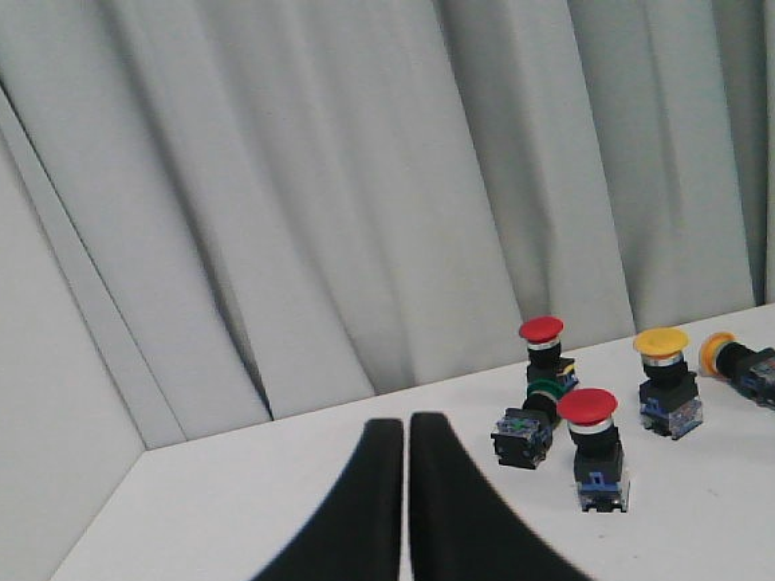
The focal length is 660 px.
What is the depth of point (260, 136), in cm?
61.2
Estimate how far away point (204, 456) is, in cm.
67.9
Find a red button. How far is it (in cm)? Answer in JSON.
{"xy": [581, 405], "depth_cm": 43.5}
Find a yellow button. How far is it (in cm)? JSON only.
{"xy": [665, 341], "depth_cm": 48.5}
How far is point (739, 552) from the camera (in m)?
0.386
